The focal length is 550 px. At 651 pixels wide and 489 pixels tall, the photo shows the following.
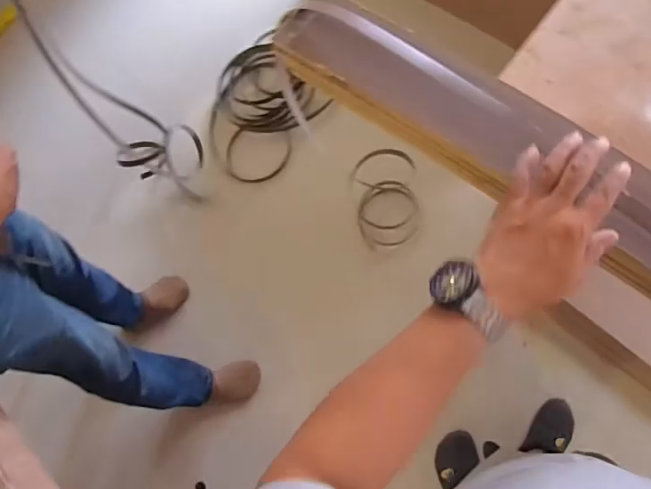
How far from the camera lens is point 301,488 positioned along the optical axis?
0.34m

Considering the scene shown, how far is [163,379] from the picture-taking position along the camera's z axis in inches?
48.01

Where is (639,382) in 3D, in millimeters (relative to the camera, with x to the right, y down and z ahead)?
(733, 344, 1128)

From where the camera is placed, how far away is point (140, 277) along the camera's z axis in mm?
1694

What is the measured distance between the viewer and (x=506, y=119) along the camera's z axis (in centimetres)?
53.9

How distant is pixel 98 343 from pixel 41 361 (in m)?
0.13

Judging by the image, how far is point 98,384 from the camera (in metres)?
1.07

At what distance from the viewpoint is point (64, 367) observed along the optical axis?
0.97 m

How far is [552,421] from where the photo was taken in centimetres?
121.6

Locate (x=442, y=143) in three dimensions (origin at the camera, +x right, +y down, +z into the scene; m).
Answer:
(0.126, -0.110, 0.580)

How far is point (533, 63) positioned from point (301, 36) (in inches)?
11.76

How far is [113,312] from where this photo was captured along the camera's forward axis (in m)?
1.45

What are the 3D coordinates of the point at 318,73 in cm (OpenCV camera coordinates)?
(-1.4, -20.0, 63.1)

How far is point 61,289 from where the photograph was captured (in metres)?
1.21
